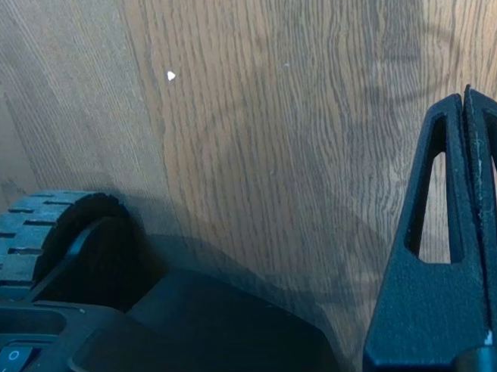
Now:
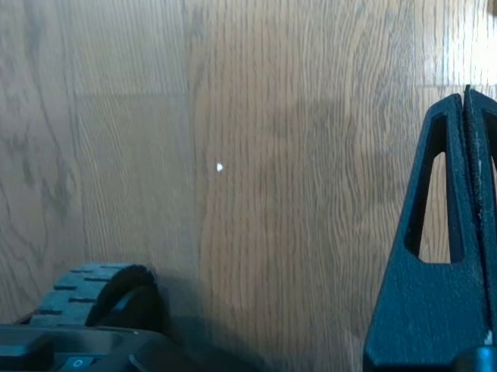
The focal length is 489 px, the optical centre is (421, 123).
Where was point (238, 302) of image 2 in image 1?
[219, 222]
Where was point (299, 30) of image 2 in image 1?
out of view
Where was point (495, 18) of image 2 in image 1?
out of view
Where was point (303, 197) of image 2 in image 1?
[280, 111]
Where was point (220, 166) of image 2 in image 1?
[171, 74]
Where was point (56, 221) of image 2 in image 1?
out of view
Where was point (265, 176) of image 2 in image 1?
[230, 86]
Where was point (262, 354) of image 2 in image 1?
[253, 270]
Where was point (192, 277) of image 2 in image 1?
[163, 196]
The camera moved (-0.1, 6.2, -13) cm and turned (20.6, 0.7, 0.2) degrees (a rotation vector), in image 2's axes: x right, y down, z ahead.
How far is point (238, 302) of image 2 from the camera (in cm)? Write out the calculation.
Match in image 1: (219, 222)
Lens distortion: small
Corrected for the turn = (219, 222) rotated by (-20.6, -0.7, -0.2) degrees = (180, 431)
Disparity in y = 431 - 302 = 129 px
Pixels from centre = 431 - 123 = 308 px
Depth = (focal length * move down - pixels from centre * move ahead) / disparity = (489 * 6.2 - 308 * (-13)) / 129 = (3031.8 - (-4004)) / 129 = 7035.8 / 129 = 54.5 cm
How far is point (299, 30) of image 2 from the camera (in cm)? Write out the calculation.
Match in image 1: out of view, so can't triangulate
Depth by eye ~ 53.4 cm
